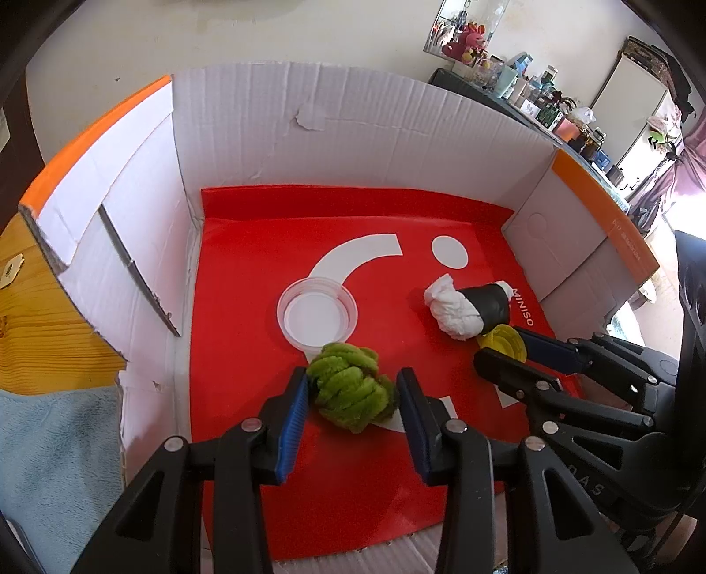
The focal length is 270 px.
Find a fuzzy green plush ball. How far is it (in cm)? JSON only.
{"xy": [349, 391], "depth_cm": 10.4}
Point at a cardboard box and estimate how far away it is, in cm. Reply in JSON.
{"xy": [131, 246], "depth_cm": 7.4}
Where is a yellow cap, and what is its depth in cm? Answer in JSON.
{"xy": [503, 337], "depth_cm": 15.0}
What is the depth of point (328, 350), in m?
0.116
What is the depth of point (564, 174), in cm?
15.1
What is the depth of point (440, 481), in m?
0.065
